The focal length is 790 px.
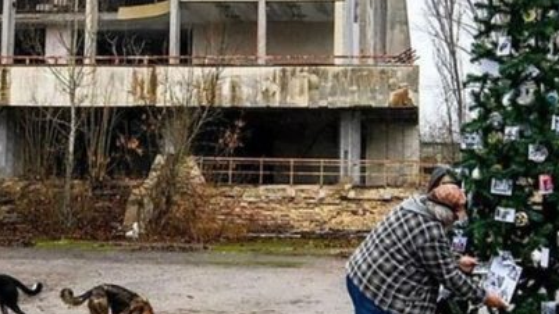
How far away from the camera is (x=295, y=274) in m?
15.6

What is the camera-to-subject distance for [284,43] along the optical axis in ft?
120

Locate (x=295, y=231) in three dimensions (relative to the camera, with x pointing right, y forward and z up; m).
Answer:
(0.48, 23.20, -2.19)

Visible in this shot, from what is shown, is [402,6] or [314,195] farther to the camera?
[402,6]

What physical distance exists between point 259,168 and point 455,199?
22.2 meters

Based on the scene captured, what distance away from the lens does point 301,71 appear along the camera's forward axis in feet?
93.4

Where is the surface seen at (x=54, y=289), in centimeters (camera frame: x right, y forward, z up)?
(-365, 1295, -216)

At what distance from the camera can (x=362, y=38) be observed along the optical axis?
124 ft

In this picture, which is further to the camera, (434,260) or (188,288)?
(188,288)

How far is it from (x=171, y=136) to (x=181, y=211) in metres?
2.36

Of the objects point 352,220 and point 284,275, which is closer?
point 284,275

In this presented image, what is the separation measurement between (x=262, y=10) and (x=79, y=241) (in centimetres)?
1371

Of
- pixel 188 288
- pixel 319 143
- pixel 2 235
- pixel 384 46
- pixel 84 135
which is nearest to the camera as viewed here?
pixel 188 288

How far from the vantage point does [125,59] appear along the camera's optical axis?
29344 mm

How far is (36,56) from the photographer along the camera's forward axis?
33.0 m

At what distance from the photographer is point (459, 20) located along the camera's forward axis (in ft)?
126

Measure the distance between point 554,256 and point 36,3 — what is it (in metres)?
36.8

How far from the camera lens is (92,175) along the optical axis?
24.2m

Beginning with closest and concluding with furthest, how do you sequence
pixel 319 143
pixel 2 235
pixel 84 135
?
pixel 2 235 < pixel 84 135 < pixel 319 143

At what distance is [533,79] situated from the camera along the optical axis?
6035 mm

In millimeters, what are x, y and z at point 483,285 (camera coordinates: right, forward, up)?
(1512, 5807, -954)

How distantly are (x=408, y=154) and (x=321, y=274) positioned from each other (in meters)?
16.7

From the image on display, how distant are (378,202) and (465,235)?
17.0 metres
